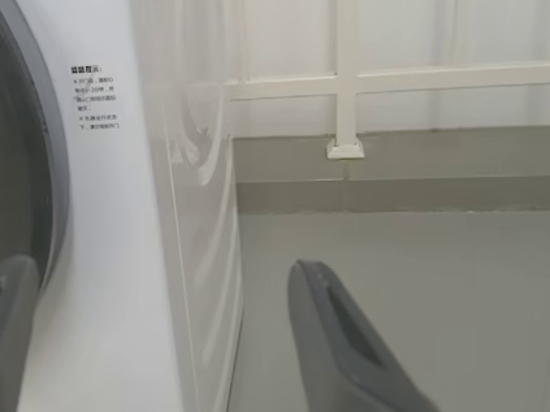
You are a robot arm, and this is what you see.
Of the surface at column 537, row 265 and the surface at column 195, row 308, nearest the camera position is the surface at column 195, row 308.
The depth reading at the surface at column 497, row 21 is 1.43 metres.
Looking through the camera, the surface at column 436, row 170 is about 1.34 metres away.
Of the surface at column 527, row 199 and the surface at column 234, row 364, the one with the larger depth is the surface at column 527, row 199.
